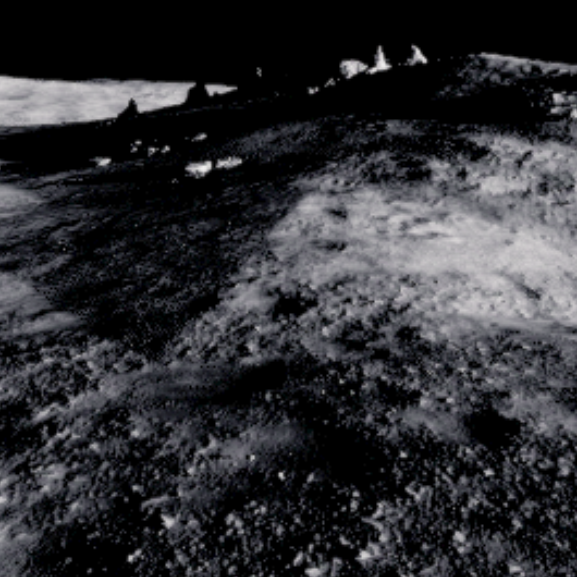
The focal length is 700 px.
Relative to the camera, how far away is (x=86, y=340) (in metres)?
7.19

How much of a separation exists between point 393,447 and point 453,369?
196 centimetres

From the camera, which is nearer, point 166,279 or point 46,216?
point 166,279

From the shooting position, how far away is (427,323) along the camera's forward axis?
8.19 metres

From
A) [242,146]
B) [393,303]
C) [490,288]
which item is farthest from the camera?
[242,146]

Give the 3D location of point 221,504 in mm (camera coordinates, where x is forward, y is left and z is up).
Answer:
(3836, 382, -1231)

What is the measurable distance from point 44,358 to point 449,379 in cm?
374

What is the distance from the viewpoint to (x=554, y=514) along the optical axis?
3882 millimetres

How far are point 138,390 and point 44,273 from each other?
5548mm

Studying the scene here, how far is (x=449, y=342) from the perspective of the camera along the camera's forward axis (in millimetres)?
7373

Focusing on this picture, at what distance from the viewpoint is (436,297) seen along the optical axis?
30.5ft

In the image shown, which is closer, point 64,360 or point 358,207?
point 64,360

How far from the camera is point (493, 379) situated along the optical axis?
6.20 m

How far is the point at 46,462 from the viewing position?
4.30 metres

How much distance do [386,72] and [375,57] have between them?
45271mm

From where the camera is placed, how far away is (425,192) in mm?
18055

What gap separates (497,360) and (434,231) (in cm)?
757

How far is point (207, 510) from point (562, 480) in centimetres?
212

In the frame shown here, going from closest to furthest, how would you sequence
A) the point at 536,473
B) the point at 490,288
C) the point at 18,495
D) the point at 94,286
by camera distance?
1. the point at 18,495
2. the point at 536,473
3. the point at 94,286
4. the point at 490,288

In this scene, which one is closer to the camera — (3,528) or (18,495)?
(3,528)

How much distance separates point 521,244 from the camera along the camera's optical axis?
46.3 ft

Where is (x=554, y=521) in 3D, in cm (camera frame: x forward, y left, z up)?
(381, -138, -125)

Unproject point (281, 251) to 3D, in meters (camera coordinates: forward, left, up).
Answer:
(10.85, 0.16, 0.49)
